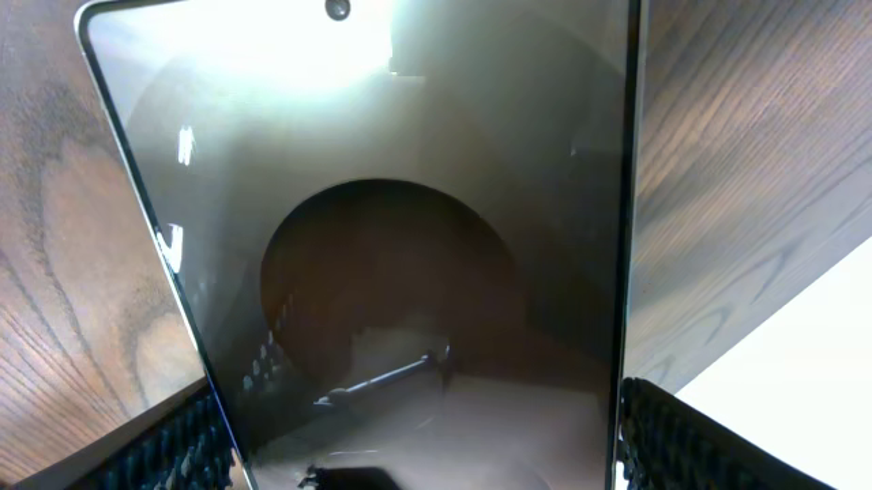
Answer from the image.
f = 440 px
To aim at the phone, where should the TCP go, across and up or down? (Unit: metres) Left 0.009 m and up 0.056 m.
